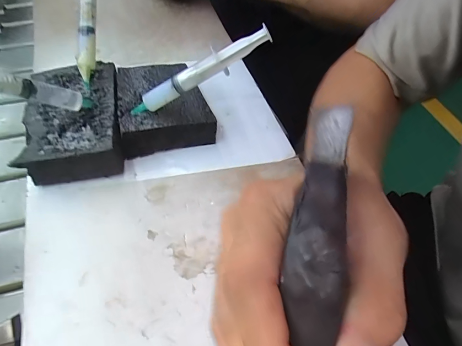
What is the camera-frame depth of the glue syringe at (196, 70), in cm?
28.9
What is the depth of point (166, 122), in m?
0.320
